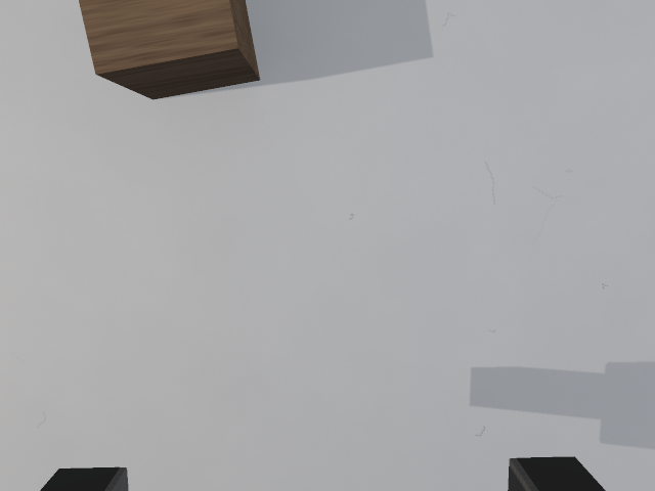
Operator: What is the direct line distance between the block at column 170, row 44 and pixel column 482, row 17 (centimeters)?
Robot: 10.9 cm
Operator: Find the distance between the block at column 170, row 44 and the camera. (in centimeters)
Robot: 13.6 cm
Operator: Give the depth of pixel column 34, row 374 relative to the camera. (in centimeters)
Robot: 19.6 cm
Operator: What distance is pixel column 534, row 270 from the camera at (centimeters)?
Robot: 19.1 cm
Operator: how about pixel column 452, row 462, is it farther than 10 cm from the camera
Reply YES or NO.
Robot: YES
